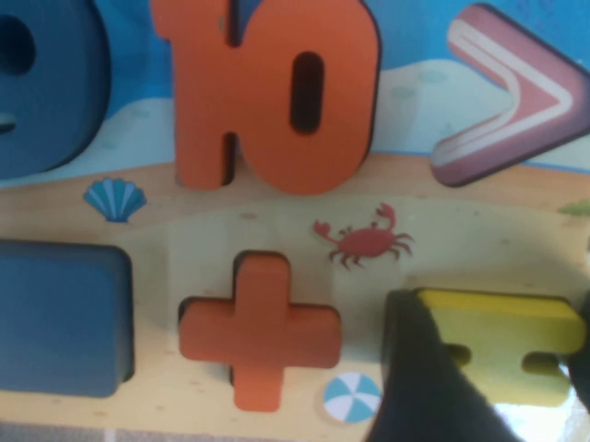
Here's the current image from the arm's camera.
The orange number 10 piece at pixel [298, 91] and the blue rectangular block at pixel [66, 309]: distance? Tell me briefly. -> The distance is about 7 centimetres.
